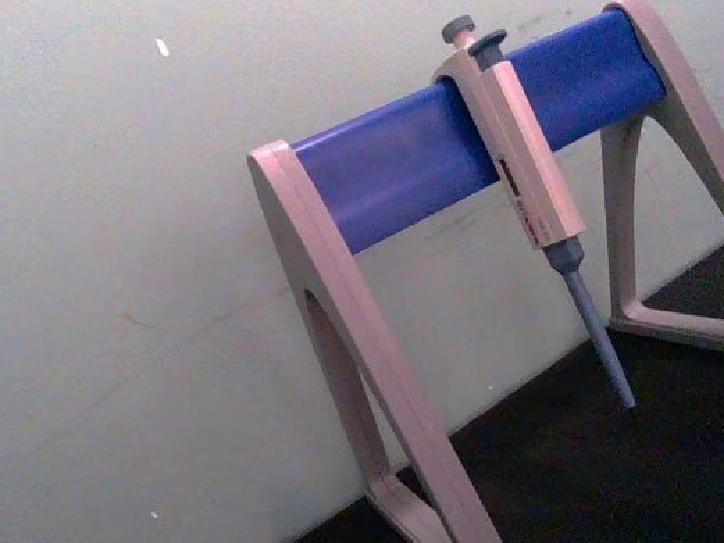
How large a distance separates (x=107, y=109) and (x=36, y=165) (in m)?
0.054

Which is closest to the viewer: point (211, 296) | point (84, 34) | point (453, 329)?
point (84, 34)

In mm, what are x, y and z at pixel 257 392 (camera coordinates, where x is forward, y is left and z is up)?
(396, 76, -88)

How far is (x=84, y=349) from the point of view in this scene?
345 mm

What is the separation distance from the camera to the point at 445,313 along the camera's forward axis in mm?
440

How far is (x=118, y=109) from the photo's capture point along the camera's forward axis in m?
0.326

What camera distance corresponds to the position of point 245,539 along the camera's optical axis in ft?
1.342

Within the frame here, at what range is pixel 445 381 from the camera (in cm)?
44.5

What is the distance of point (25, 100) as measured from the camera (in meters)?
0.305

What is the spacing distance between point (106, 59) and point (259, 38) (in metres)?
0.095

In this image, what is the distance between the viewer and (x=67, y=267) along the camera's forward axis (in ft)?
1.089

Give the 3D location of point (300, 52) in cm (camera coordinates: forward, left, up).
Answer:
(36.2, 4.1, 14.6)

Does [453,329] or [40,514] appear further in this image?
[453,329]

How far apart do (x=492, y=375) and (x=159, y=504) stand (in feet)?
0.911

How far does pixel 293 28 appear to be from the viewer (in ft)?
1.167

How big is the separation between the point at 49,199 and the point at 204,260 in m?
0.101

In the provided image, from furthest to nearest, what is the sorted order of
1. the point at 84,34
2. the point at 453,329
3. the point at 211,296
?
the point at 453,329 → the point at 211,296 → the point at 84,34

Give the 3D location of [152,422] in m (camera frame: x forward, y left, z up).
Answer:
(0.372, 0.146, -0.105)

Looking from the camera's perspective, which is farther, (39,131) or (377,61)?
(377,61)

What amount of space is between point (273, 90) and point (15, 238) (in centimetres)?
18.5

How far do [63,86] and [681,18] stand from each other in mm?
487

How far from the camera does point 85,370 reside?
0.348 m
